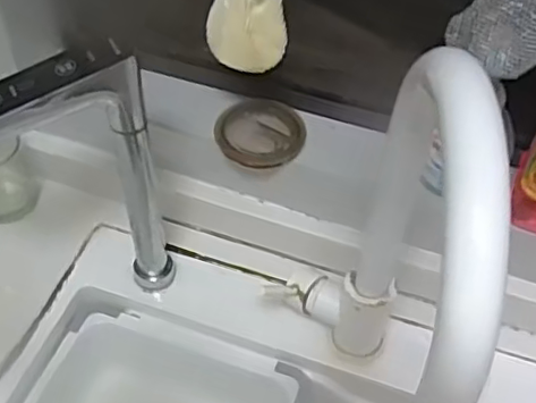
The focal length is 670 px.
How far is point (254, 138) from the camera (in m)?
0.619
